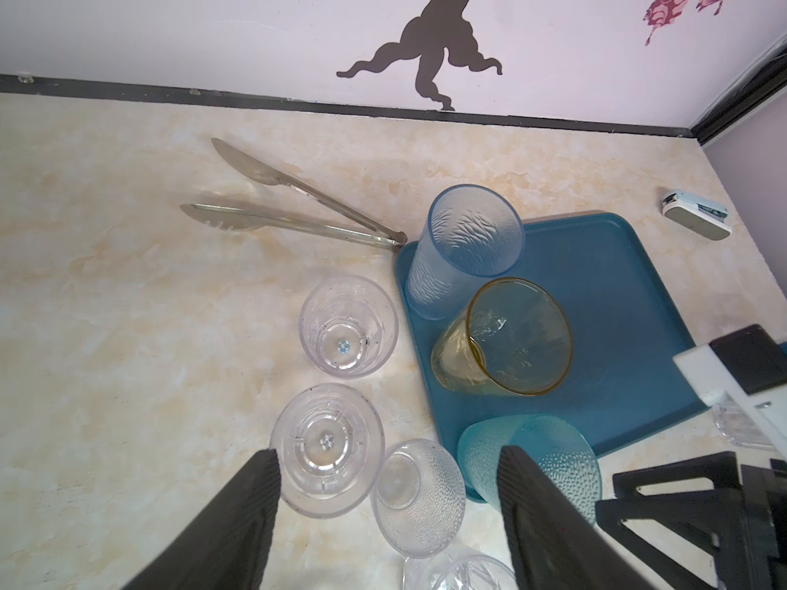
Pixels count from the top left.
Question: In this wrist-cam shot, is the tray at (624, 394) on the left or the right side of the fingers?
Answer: Right.

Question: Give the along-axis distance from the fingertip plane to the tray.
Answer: The tray: 237mm.

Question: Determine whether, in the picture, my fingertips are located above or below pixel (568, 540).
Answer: The fingertips appear above pixel (568, 540) in the picture.

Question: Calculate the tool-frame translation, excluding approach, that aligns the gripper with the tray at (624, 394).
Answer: It's 290mm to the right and 205mm down in the gripper's frame.

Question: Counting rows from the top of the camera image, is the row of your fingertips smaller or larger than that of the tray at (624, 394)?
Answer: The row number is larger for the fingertips.

